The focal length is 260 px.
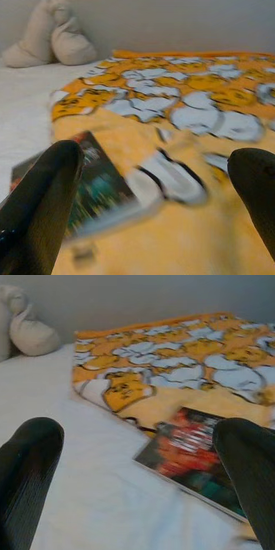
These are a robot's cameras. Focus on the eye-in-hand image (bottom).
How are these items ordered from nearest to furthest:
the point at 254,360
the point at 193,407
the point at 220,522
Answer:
the point at 220,522 → the point at 193,407 → the point at 254,360

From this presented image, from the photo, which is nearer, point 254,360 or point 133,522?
point 133,522

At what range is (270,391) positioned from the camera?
448 millimetres

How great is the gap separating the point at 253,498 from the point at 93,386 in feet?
1.767

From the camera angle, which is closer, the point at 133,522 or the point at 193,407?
the point at 133,522

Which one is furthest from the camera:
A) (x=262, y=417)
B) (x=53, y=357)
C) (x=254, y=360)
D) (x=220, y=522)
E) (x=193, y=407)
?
(x=53, y=357)

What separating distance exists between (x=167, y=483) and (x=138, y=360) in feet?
1.749

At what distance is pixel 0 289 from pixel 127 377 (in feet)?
2.362

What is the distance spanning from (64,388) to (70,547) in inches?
19.54

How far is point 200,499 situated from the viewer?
322 millimetres

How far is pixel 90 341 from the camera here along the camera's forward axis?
110.9cm

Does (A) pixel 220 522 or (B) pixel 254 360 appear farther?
(B) pixel 254 360

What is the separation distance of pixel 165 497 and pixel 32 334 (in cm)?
93.5

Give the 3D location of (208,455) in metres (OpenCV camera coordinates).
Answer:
(0.098, 0.061, 0.361)

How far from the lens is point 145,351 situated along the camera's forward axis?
883 millimetres

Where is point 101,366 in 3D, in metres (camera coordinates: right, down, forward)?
(-0.116, -0.147, 0.797)

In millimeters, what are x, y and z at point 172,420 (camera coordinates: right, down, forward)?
(60, 14, 442)

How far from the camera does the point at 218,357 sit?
74.7 cm

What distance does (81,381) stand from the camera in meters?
0.699

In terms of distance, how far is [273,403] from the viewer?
0.419m

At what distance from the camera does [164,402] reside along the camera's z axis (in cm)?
49.8

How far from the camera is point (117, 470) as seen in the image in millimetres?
384

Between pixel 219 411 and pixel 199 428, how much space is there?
6.2 centimetres
